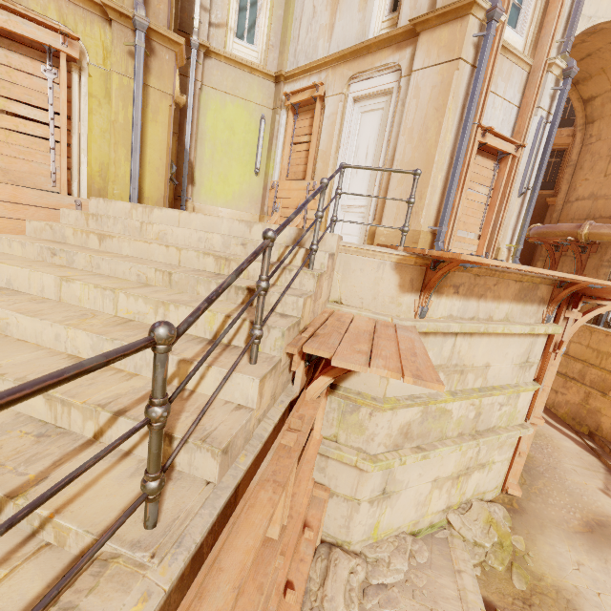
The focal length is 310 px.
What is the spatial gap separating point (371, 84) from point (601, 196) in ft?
29.5

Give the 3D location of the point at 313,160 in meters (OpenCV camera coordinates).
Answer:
(0.23, -4.18, 8.84)

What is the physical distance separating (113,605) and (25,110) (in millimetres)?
6690

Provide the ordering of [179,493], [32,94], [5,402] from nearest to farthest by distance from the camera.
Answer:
[5,402] < [179,493] < [32,94]

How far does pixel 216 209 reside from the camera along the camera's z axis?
959 centimetres

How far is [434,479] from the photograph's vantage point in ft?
18.3

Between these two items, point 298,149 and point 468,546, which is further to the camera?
point 298,149

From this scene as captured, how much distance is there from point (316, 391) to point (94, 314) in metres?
2.24

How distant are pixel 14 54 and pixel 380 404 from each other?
7.54 m

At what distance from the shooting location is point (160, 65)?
18.2 ft

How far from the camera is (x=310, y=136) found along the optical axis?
351 inches

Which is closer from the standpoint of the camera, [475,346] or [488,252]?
[475,346]

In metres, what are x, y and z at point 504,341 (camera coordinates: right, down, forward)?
(3.60, 0.65, 5.53)

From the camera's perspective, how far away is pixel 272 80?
30.7 feet

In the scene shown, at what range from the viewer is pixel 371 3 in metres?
7.38

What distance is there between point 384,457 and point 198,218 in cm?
461

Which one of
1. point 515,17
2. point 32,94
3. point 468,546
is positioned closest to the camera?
point 32,94

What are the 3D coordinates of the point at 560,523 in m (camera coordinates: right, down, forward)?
(5.31, 4.54, 6.36)

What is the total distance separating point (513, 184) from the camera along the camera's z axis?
289 inches

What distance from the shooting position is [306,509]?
4492 millimetres

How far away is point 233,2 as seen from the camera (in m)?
8.82

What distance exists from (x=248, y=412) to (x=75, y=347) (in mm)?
1570

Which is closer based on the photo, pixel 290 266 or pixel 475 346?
pixel 290 266
